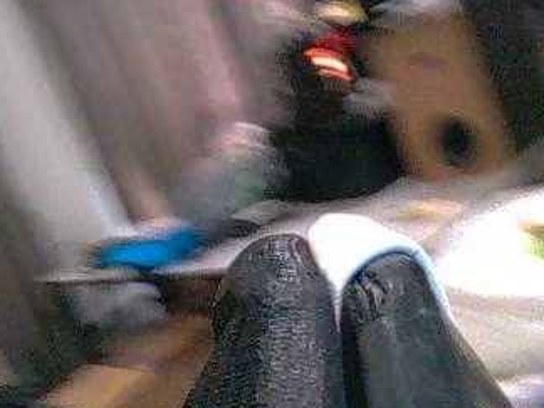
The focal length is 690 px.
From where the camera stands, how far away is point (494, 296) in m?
0.45

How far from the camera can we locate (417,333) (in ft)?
0.23

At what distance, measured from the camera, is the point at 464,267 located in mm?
492

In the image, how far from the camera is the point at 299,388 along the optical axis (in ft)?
0.20

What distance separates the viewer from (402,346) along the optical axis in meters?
0.07

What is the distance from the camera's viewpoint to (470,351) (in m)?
0.07

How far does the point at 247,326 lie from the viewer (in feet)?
0.23

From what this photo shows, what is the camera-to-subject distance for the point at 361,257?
83mm

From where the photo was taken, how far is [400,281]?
0.08m
